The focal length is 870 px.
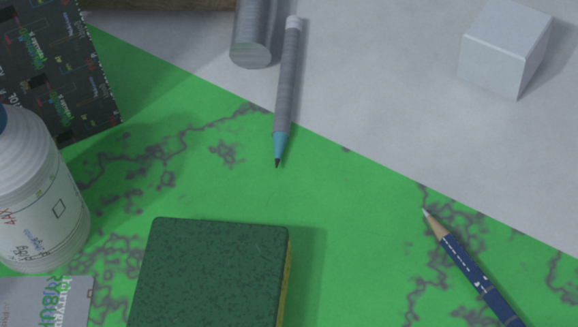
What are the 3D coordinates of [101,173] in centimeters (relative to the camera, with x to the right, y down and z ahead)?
(-11.1, 0.6, 51.8)

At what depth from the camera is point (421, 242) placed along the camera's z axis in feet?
1.566

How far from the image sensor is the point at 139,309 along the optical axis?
43.5 centimetres

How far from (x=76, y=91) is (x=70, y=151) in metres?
0.047

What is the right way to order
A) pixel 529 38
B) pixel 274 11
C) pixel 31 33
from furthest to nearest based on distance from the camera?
1. pixel 274 11
2. pixel 529 38
3. pixel 31 33

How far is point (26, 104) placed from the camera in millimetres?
488

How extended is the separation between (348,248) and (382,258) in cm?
2.0

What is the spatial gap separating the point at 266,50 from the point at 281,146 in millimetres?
66

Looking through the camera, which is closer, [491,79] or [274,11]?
[491,79]

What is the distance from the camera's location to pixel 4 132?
413 millimetres

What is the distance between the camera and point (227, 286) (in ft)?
1.439

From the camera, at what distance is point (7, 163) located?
0.415 metres

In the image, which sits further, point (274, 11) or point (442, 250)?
point (274, 11)

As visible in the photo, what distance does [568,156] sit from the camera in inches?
19.77

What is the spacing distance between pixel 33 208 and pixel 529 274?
25.9cm

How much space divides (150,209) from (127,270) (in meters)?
0.040

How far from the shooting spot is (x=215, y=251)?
450 mm

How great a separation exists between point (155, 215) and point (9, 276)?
0.086m

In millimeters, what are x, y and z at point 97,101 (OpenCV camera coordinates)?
(-113, -36, 513)

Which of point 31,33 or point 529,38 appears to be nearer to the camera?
point 31,33

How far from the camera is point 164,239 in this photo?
456mm

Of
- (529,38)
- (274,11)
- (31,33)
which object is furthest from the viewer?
(274,11)

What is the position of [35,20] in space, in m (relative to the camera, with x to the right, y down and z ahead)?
(-0.130, -0.073, 0.447)
